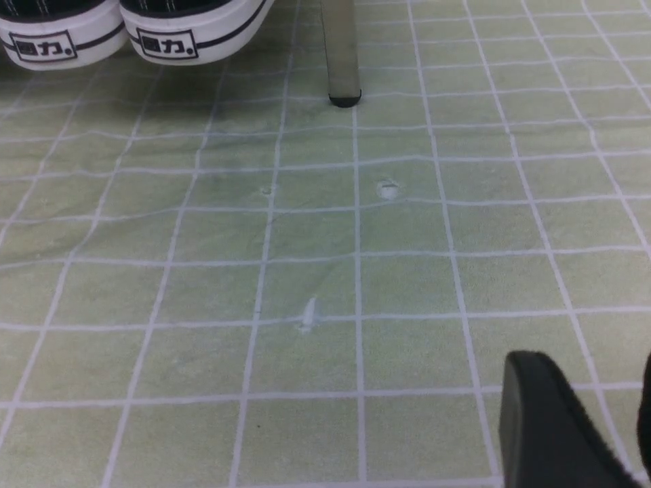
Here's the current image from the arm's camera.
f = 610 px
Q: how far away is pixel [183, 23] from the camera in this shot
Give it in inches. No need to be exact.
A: 12 in.
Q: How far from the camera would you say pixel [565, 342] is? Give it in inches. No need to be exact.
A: 10 in.
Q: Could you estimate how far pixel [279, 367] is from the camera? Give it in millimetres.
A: 269 mm.
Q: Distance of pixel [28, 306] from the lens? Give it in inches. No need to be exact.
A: 12 in.
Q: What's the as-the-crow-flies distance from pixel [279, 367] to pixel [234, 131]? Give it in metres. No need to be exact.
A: 0.19 m.
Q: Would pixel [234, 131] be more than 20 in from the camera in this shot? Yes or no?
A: No.
